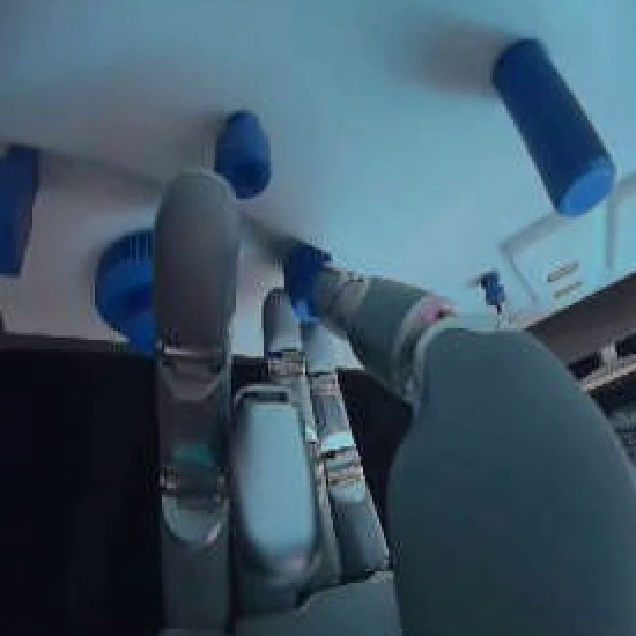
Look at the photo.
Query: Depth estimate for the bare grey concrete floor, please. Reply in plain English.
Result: This image doesn't seem to have a bare grey concrete floor in it.
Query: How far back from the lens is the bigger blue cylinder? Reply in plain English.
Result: As far as I can tell, the bigger blue cylinder is 2.0 in from the camera.
